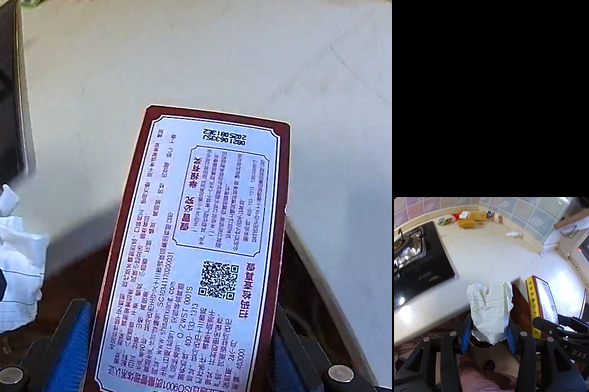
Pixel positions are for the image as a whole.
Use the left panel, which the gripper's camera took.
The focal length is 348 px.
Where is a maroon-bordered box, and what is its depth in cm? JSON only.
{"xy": [192, 271], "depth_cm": 9.5}
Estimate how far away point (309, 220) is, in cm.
16.1
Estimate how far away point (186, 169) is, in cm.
10.4
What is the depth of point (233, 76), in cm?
20.7
